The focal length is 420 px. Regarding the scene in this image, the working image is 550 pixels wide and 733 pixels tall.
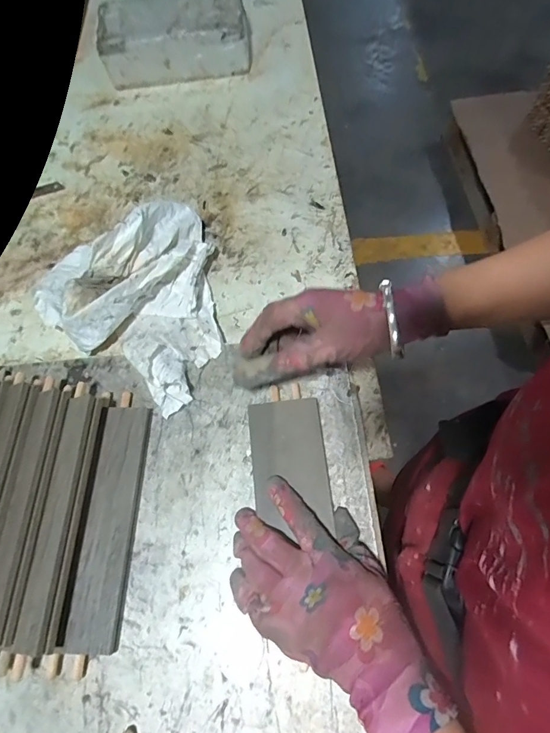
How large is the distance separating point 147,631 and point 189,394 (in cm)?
20.6

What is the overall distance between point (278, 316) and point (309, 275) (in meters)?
0.166

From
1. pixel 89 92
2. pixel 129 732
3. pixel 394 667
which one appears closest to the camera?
pixel 394 667

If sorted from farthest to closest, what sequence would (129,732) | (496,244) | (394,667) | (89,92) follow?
(496,244)
(89,92)
(129,732)
(394,667)

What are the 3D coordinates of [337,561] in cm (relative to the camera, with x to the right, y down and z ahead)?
(4.8, 15.0, 31.3)

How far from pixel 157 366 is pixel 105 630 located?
22.8cm

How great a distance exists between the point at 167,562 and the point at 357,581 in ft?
0.542

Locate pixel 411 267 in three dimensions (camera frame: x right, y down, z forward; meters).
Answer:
(0.544, -0.391, 1.661)

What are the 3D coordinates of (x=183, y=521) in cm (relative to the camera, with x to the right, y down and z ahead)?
(-8.2, 14.0, 37.3)

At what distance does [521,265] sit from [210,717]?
0.414 metres

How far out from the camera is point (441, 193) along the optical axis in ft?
5.836

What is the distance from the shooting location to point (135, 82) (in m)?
0.662

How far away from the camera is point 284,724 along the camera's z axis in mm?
309

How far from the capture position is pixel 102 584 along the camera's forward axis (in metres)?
0.340

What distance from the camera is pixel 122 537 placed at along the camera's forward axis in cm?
35.8

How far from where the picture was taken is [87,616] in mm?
333

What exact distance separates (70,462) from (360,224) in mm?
1730

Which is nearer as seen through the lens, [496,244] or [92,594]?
[92,594]

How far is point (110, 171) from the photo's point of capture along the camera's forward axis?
58.9 cm

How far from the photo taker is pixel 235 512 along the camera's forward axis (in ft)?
1.225

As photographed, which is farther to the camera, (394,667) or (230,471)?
(230,471)

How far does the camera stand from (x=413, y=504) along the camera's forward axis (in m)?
0.338

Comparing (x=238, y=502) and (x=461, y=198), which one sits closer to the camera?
(x=238, y=502)
